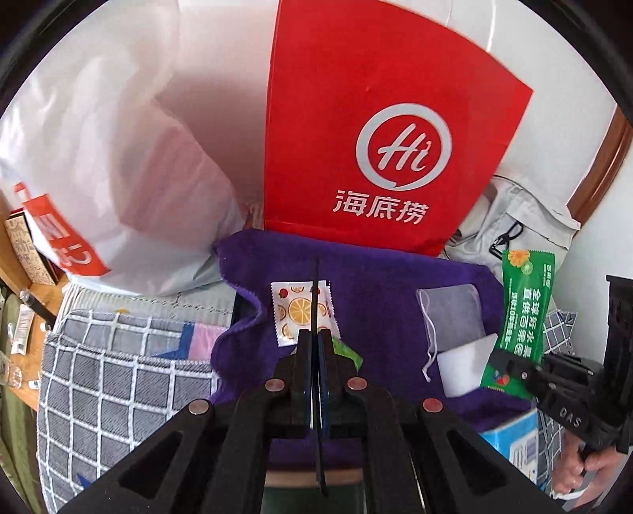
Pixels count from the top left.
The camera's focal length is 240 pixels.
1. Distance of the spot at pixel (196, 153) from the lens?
about 0.156 m
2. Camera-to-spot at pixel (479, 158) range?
about 0.169 m
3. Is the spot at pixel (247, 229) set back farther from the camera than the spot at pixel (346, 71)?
yes
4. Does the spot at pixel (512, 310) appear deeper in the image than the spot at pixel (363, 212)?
no
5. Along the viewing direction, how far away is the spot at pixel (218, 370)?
about 0.159 m
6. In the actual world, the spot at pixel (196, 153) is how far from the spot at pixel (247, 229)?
about 0.102 m
